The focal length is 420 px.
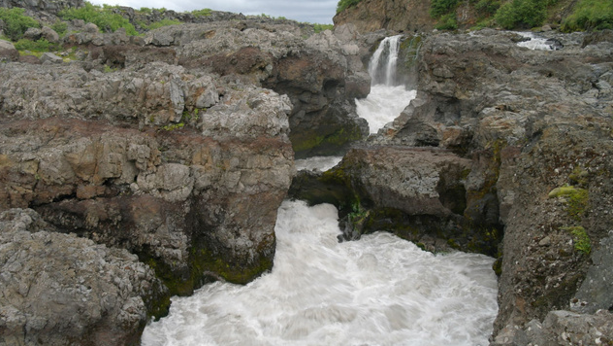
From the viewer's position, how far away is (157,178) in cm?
1371

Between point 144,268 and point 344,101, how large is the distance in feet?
66.3

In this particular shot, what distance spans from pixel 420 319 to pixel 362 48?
110ft

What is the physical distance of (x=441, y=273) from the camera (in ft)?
50.1

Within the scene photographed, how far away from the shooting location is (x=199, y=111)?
614 inches

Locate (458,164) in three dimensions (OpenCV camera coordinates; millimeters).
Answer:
(6064, -324, 17341)

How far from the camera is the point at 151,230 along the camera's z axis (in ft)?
44.3

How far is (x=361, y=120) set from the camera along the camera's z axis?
29347 millimetres

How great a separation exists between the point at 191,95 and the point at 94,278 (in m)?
7.60

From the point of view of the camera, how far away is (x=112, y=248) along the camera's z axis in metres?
12.7

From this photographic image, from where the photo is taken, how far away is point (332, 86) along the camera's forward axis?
1089 inches

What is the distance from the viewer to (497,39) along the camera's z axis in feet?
106

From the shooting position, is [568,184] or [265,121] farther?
[265,121]

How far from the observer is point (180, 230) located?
1397cm

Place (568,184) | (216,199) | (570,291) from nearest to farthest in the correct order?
(570,291) < (568,184) < (216,199)

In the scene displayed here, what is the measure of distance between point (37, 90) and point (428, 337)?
1565 centimetres

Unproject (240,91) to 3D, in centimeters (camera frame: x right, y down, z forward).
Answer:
(-262, -317, 1657)

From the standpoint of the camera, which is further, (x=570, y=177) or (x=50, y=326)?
(x=570, y=177)

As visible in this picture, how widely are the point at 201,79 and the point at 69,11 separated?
4188 cm

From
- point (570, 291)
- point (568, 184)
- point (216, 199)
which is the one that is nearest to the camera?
point (570, 291)

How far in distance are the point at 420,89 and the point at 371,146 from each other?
8084 mm

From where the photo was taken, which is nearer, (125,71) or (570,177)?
(570,177)

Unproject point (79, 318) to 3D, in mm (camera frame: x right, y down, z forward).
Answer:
(-5523, 3519, 9979)
